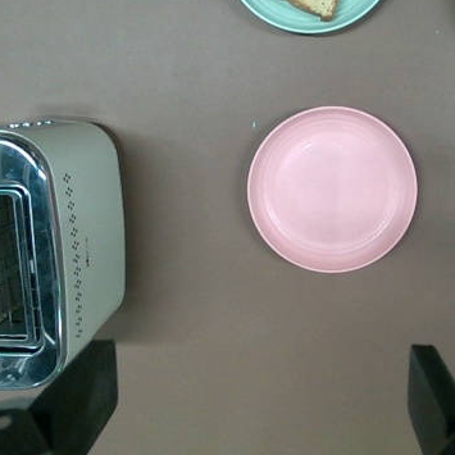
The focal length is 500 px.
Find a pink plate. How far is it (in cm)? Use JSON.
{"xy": [333, 189], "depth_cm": 60.5}
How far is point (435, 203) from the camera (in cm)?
60.5
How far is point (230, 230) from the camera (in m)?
0.620
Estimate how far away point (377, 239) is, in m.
0.607
